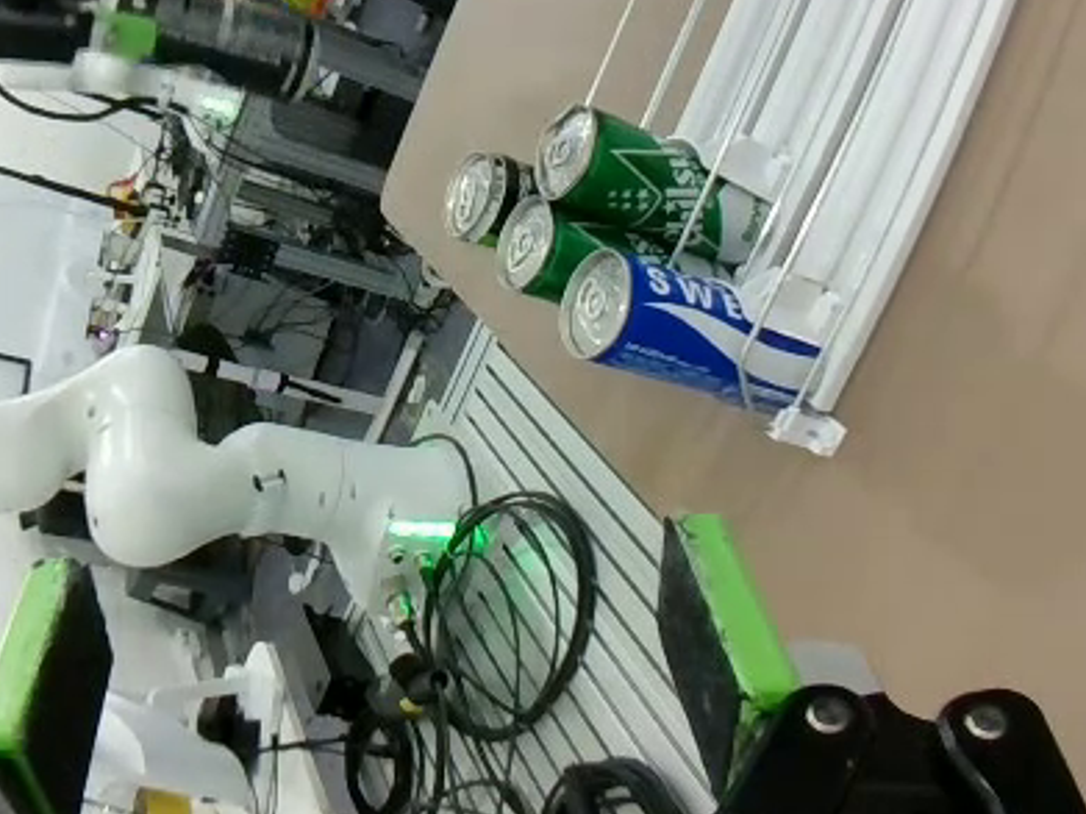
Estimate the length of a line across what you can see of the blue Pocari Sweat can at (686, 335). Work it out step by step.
Actual size ~ 5.0 cm
Edge pixels: (673, 382), (704, 278)
Size in pixels = sqrt((704 - 673)**2 + (382 - 278)**2) = 109 px
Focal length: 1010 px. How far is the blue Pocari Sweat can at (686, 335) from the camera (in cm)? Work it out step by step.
Distance from the camera = focal length * actual size / size in pixels = 1010 * 5.0 / 109 = 46.3 cm
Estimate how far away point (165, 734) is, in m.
0.989
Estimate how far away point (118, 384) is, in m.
0.920
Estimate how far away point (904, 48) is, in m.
0.486
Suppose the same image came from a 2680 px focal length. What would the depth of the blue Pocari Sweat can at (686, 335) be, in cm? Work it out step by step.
Distance from the camera = focal length * actual size / size in pixels = 2680 * 5.0 / 109 = 122.9 cm
